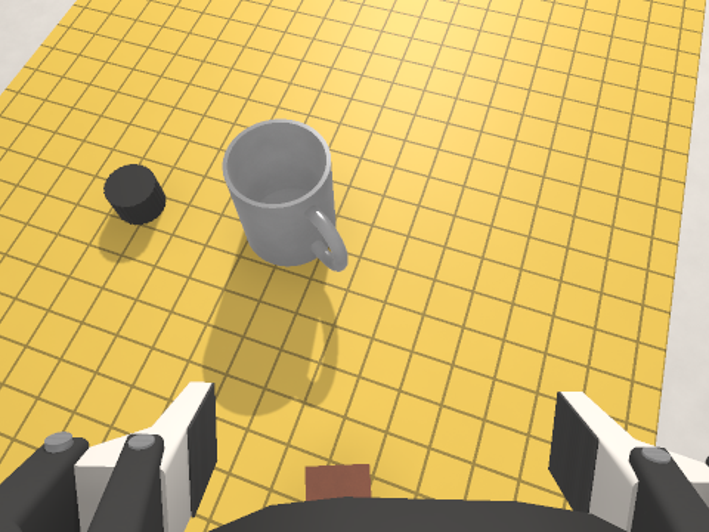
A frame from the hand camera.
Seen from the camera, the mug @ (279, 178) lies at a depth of 17in.
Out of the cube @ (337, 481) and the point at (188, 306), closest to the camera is the cube @ (337, 481).
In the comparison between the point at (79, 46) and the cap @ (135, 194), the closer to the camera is the cap @ (135, 194).
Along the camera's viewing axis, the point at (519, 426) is 15in out.
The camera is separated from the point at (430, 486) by 14in.
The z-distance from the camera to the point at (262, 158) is 16in.
